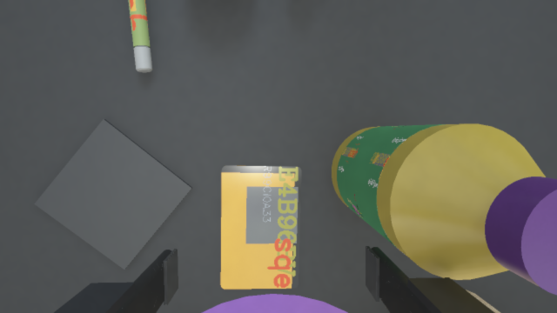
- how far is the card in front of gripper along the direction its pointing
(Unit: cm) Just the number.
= 5.4
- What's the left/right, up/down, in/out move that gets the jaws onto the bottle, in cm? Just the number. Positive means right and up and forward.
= [+5.9, +4.6, -5.9]
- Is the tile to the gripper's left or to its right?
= left
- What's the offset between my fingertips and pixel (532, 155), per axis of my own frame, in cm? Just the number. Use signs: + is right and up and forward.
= [+18.7, +5.5, +6.2]
